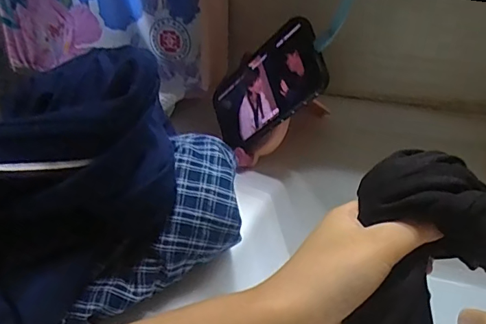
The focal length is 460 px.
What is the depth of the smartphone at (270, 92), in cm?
45.0
